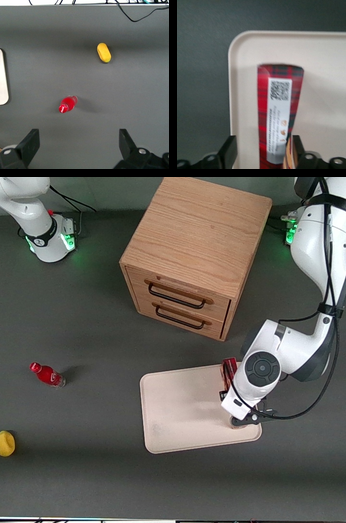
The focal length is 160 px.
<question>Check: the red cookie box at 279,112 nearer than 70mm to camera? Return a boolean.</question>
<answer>false</answer>
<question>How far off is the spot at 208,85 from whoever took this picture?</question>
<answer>248mm</answer>
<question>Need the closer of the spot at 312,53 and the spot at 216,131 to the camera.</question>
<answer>the spot at 312,53</answer>
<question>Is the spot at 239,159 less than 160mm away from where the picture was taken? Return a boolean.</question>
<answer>false</answer>
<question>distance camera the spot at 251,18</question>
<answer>229mm</answer>
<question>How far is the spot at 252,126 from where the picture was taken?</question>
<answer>247mm</answer>
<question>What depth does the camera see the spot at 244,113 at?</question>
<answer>246mm</answer>
